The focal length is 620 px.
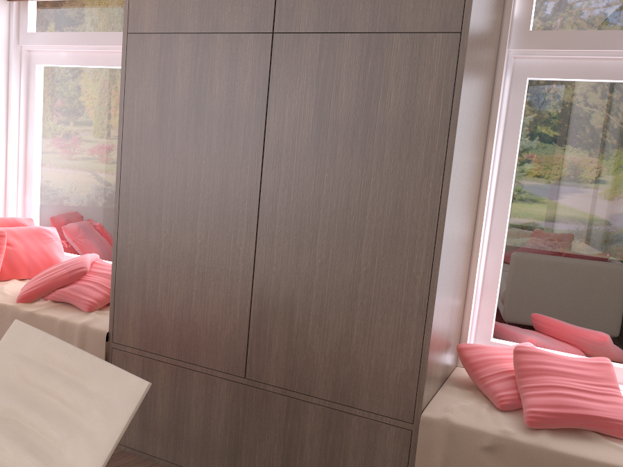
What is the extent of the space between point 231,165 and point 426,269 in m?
0.84

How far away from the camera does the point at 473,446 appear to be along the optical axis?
2036 mm

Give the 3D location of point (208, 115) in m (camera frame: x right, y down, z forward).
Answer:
(-0.40, -0.46, 2.39)

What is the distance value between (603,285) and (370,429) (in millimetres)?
1132

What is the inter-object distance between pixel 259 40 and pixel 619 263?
1.66 meters

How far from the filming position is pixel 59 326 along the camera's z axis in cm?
278

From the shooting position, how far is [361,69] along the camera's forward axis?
2117mm

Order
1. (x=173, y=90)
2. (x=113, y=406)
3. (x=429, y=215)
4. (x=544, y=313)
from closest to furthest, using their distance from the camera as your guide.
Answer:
(x=113, y=406) → (x=429, y=215) → (x=173, y=90) → (x=544, y=313)

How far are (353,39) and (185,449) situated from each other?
1.77m

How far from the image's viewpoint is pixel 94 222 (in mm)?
3623

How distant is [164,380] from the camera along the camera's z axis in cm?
258

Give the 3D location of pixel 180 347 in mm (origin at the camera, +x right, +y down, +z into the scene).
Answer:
(-545, 473, 2532)

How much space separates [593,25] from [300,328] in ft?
5.30

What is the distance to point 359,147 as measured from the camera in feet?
7.03

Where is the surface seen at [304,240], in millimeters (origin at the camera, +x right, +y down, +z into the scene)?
(-24, 27, 2256)

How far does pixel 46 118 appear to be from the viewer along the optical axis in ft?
12.2

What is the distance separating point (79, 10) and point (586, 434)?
327 cm

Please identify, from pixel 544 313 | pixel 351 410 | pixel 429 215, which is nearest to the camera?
pixel 429 215

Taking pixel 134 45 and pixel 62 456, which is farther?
pixel 134 45

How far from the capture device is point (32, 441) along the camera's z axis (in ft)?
5.60

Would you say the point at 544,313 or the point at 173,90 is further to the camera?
the point at 544,313

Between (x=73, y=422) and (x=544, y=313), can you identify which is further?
(x=544, y=313)

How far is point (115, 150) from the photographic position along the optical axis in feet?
11.5
